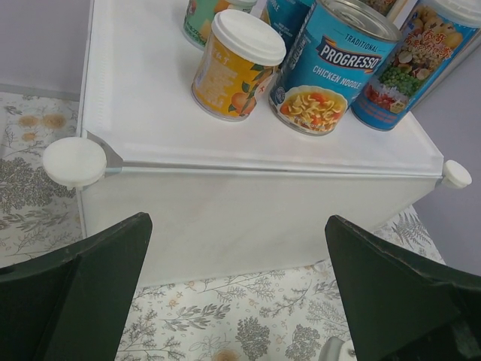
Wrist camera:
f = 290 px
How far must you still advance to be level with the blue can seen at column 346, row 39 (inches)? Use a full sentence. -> The forward offset of the blue can seen at column 346, row 39 from the gripper's fingertips along the tool axis is 6 in.
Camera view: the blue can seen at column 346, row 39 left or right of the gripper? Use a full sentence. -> To grasp the blue can seen at column 346, row 39, the jaws have to slide right.
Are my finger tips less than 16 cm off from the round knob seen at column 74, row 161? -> yes
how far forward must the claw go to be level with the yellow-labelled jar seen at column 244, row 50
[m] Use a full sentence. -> Only counting the approach direction, the yellow-labelled jar seen at column 244, row 50 is forward of the fingertip plane by 0.14 m.
